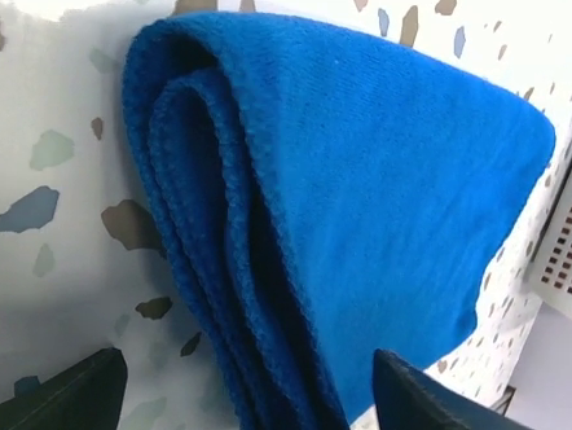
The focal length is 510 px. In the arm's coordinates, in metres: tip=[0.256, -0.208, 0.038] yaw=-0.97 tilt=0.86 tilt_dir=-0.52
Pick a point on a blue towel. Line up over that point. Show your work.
Blue towel: pixel (338, 180)
Where the gripper would land: (245, 359)
Gap right in the picture: about 0.058 m
Gap up in the picture: about 0.038 m
Picture right, in the arm's axes = (cos(yaw), sin(yaw)) = (cos(-0.97), sin(-0.97)) = (0.565, -0.825)
Picture up, in the arm's axes = (-sin(yaw), cos(yaw)) = (0.825, 0.565)
Move = gap right * picture right + gap up * picture up = 0.058 * (0.565, -0.825) + 0.038 * (0.825, 0.565) = (0.064, -0.026) m
Goal = tip + move = (0.256, -0.208) + (0.064, -0.026) = (0.320, -0.234) m
Distance to move = sqrt(0.064^2 + (-0.026)^2) = 0.069 m
Lined up before moving (within 0.02 m)? 0.069 >= 0.02, so no
